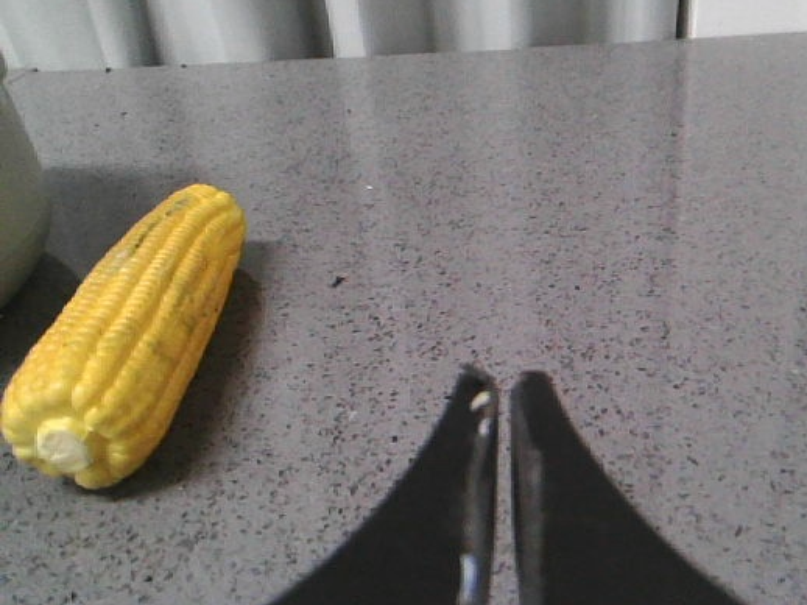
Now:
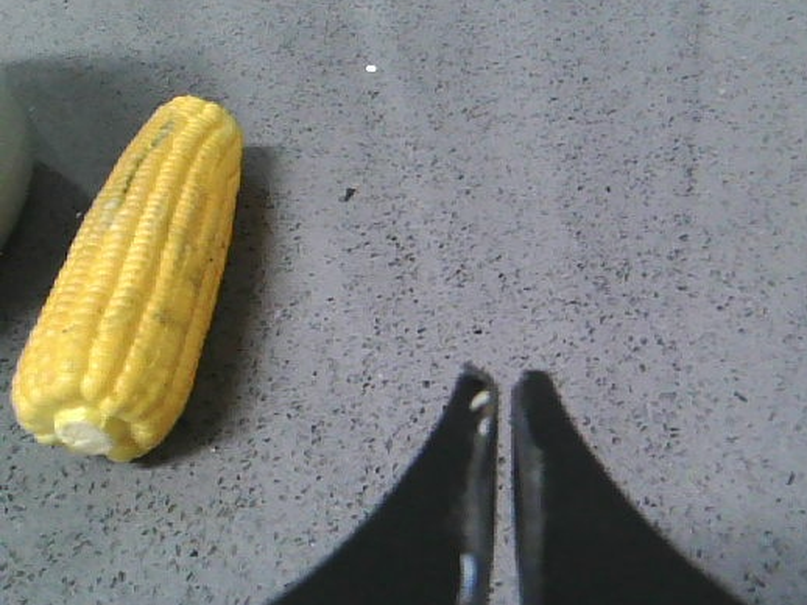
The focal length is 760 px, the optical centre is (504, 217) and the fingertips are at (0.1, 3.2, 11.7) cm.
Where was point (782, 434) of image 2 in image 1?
[731, 493]
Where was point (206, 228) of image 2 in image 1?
[204, 287]
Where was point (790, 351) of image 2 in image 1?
[740, 424]
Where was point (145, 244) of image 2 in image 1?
[149, 286]
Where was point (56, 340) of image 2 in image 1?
[55, 353]
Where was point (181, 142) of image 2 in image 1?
[192, 215]
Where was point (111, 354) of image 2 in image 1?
[105, 368]
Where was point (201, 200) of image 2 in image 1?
[204, 263]
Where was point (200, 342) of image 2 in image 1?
[184, 382]
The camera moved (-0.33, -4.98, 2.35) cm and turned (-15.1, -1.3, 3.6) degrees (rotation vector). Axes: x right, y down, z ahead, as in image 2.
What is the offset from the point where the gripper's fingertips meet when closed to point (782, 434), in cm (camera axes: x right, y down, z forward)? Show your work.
Same point in image 1: (731, 493)
Lens distortion: small
Without the rotation = (731, 493) rotated by (15.1, 1.3, -3.6) degrees = (747, 269)
Disparity in y = 269 - 434 = -165 px
Pixels from centre = 269 - 217 = 52 px
Depth = (focal length * move down - pixels from centre * move ahead) / disparity = (760 * (-4.98) - 52 * 2.35) / (-165) = (-3784.8 - 122.2) / (-165) = -3907 / (-165) = 23.7 cm
Right of the camera = (x - centre x) * depth / focal length = (782 - 504) * 23.7 / 760 = 8.7 cm
Down from the camera = (y - centre y) * depth / focal length = (434 - 217) * 23.7 / 760 = 6.8 cm
Offset = (right, down, depth) - fingertips = (8.7, 6.8, 23.7) - (0.1, 3.2, 11.7) = (8.6, 3.6, 12.0) cm
Would the fingertips close on that exact spot? no
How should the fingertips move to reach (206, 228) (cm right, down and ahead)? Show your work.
Same point in image 1: (204, 287)
Lens distortion: small
Without the rotation = (204, 287) rotated by (15.1, 1.3, -3.6) degrees = (220, 104)
Disparity in y = 104 - 228 = -124 px
Pixels from centre = 104 - 217 = -113 px
Depth = (focal length * move down - pixels from centre * move ahead) / disparity = (760 * (-4.98) - (-113) * 2.35) / (-124) = (-3784.8 - (-265.55)) / (-124) = -3519.25 / (-124) = 28.4 cm
Right of the camera = (x - centre x) * depth / focal length = (206 - 504) * 28.4 / 760 = -11.1 cm
Down from the camera = (y - centre y) * depth / focal length = (228 - 217) * 28.4 / 760 = 0.4 cm
Offset = (right, down, depth) - fingertips = (-11.1, 0.4, 28.4) - (0.1, 3.2, 11.7) = (-11.2, -2.8, 16.7) cm
Would the fingertips close on that exact spot? no
